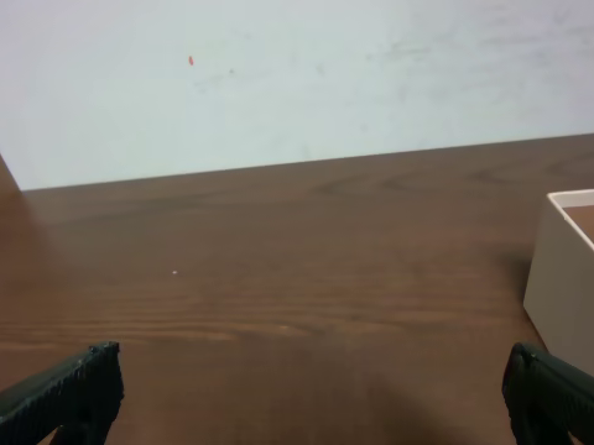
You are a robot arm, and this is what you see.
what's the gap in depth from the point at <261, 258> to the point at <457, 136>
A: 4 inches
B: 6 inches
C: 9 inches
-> B
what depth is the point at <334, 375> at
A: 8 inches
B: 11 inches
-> B
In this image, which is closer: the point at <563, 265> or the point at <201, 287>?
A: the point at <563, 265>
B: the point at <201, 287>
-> A
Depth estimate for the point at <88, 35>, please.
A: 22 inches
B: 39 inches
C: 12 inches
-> A
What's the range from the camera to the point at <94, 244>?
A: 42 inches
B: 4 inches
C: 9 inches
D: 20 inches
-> D
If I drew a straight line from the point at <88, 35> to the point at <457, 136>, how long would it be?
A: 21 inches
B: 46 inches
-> A
